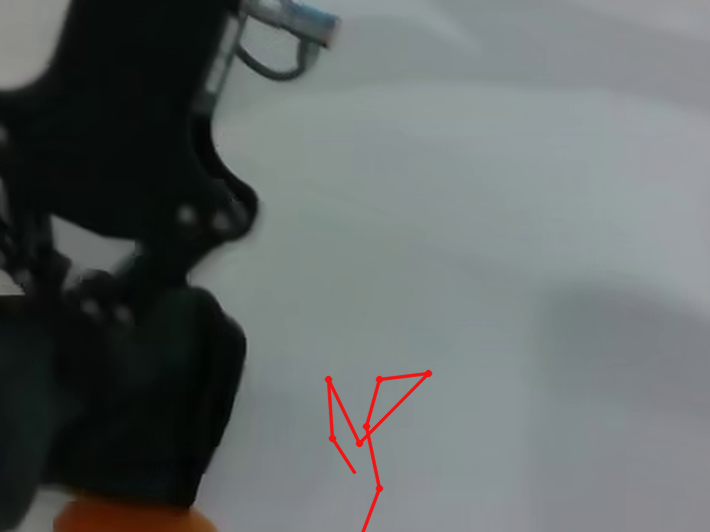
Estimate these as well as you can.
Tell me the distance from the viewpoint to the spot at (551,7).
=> 24.1 inches.
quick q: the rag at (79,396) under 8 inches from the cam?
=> No.
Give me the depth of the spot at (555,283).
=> 17.0 inches.
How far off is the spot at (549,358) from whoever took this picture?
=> 15.6 inches.
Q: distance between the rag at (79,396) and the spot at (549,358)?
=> 7.1 inches.
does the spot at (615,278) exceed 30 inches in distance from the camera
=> No.
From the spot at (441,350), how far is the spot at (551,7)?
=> 11.7 inches.
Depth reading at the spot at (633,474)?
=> 14.4 inches.
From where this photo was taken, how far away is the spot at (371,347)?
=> 15.1 inches.
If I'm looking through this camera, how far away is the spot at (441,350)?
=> 15.4 inches.
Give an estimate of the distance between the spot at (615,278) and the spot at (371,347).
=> 4.7 inches.
